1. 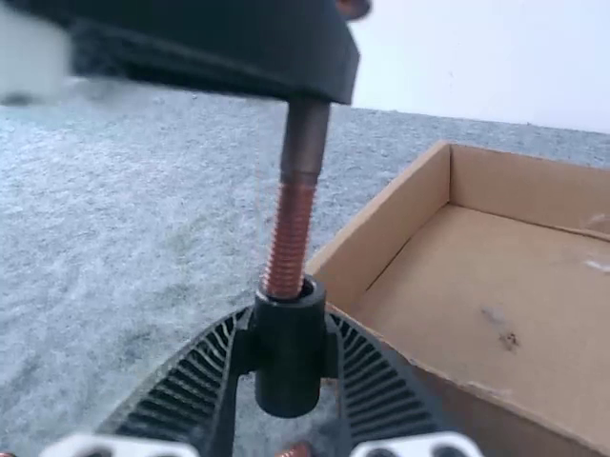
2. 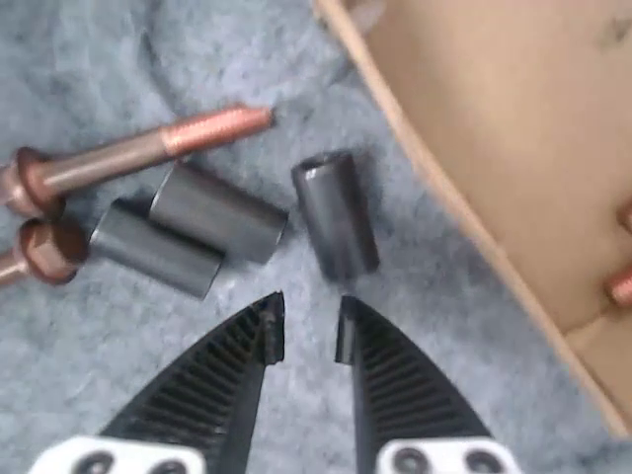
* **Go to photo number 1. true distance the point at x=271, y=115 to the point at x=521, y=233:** 29.9 centimeters.
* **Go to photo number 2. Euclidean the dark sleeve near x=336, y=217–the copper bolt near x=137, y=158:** 5.6 centimeters.
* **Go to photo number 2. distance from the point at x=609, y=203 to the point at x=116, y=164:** 14.5 centimeters.
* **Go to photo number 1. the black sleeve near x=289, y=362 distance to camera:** 10.7 centimeters.
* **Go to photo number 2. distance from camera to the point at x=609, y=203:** 13.7 centimeters.
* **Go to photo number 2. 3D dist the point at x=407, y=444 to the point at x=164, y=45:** 11.3 centimeters.
